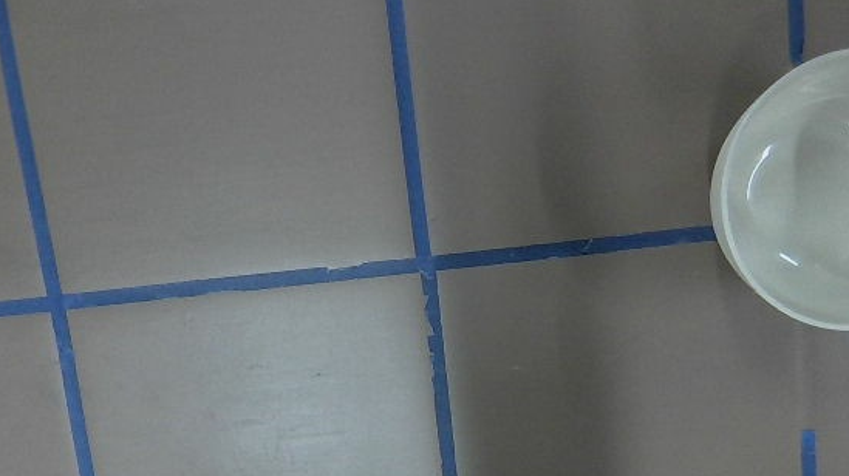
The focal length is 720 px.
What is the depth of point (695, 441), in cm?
47.9
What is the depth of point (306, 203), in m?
0.456
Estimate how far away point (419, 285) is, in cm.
46.4
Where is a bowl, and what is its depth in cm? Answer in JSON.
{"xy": [818, 192], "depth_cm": 45.5}
